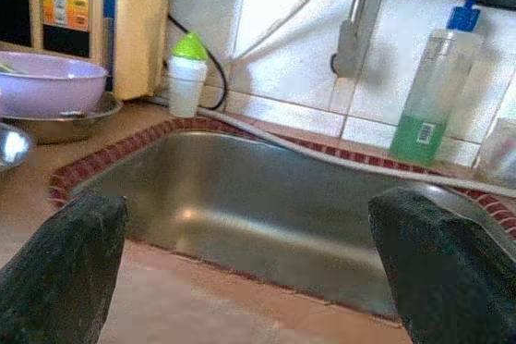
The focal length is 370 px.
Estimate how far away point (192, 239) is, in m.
0.51
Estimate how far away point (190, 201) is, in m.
0.54
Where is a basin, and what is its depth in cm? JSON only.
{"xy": [262, 211], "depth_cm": 53.7}
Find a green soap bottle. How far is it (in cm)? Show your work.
Position in the image: (453, 46)
Endpoints: (417, 73), (461, 91)
Span in pixels = √((461 − 417)² + (91 − 73)²) = 48 px
Physical span ≈ 5.7 cm
Distance from the camera = focal length × physical span ÷ span in pixels = 370 × 5.7 ÷ 48 = 43.9 cm
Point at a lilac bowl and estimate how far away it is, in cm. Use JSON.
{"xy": [57, 84], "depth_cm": 33.5}
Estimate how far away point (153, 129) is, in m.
0.46
